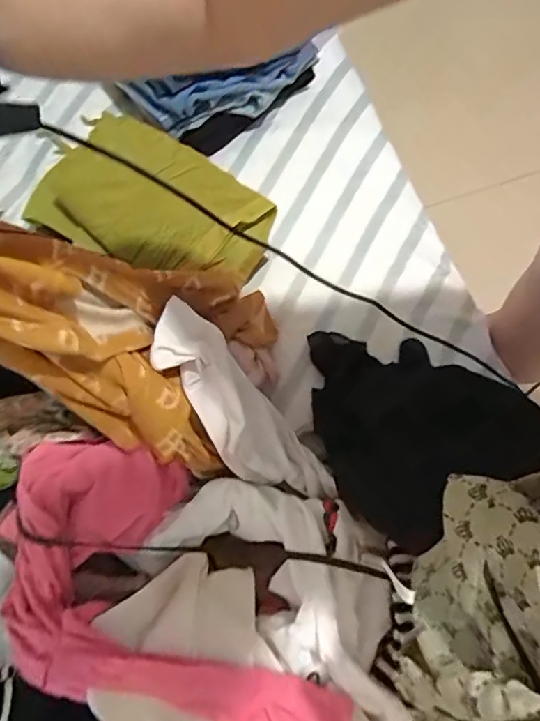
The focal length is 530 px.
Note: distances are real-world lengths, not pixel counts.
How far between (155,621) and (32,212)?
512 millimetres

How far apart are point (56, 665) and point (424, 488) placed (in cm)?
39.6

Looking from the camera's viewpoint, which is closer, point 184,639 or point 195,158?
point 184,639

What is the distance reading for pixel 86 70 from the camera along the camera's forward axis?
0.271 metres

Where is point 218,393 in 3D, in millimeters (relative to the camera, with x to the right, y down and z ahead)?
(-56, 33, 567)

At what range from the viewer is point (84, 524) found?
56.6cm

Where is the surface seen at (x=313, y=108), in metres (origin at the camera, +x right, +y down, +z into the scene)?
(0.068, -0.403, 0.820)

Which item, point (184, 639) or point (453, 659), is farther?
point (184, 639)

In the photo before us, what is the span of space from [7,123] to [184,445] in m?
0.394

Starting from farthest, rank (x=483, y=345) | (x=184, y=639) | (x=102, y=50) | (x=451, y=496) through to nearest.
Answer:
1. (x=483, y=345)
2. (x=184, y=639)
3. (x=451, y=496)
4. (x=102, y=50)

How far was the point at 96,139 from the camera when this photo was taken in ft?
2.100

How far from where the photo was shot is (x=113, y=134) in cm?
64.4

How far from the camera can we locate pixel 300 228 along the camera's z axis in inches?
30.81

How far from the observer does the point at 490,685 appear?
0.299 meters

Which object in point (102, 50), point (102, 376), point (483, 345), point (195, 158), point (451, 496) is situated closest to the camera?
point (102, 50)

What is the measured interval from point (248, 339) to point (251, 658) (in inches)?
13.59

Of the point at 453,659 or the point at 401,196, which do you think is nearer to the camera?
the point at 453,659

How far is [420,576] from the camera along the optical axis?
40.8 cm

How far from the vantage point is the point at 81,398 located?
498mm

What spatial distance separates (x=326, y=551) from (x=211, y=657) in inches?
6.09

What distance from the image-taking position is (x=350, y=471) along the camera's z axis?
2.001 ft

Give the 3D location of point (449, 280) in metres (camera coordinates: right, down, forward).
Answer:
(0.262, -0.120, 0.797)

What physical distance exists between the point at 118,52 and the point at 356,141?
2.029 feet
